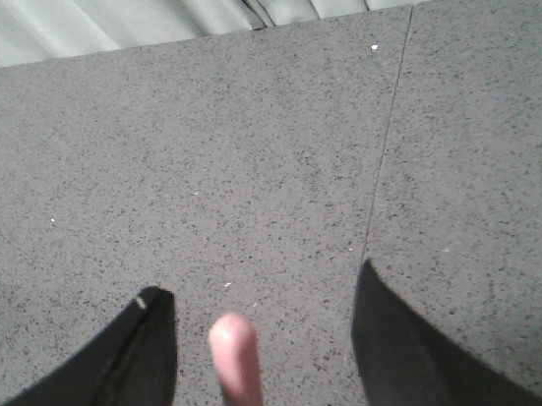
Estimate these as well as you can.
Find the depth of the spot at pixel 42,179. I need it in inches.
20.3 in
What is the depth value of the spot at pixel 274,242 (inches)?
14.1 in
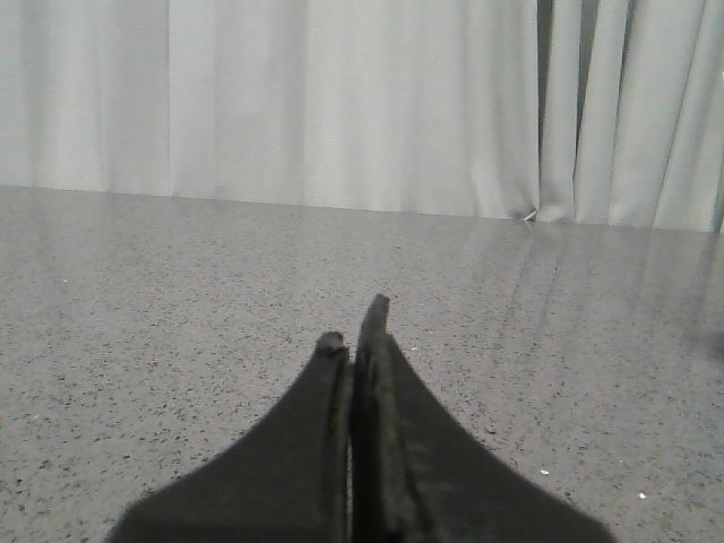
Find the depth of the spot at pixel 62,442. I need it in inches.
10.4 in
What is the depth value of the spot at pixel 429,32 (inches)?
28.8 in
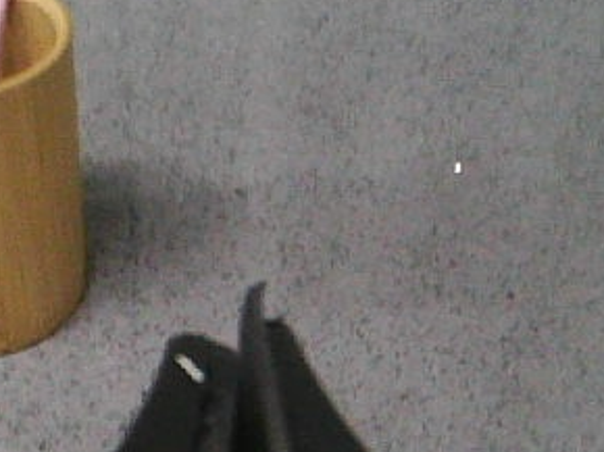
Find the depth of the spot at pixel 438,336. I need it in inches.
16.8 in
What is the depth value of the spot at pixel 103,69 (inches)?
21.1 in
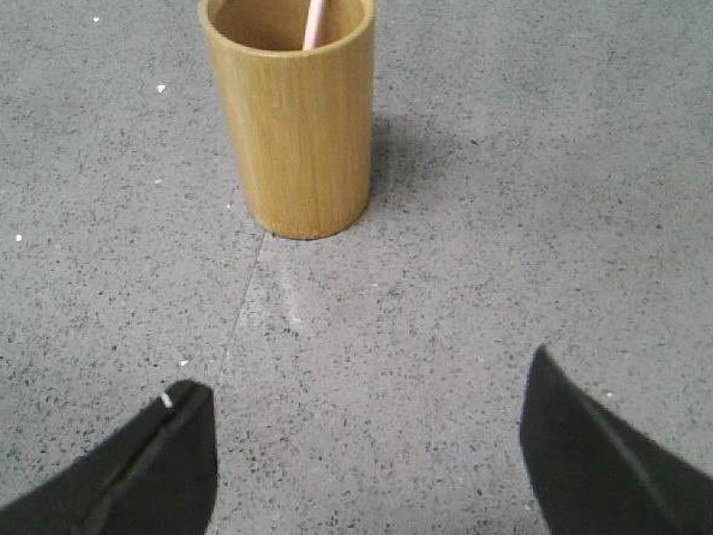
Find the depth of the spot at pixel 30,522. I need it in inches.
2.7 in
What is the depth value of the spot at pixel 513,76 (inches)?
17.4 in
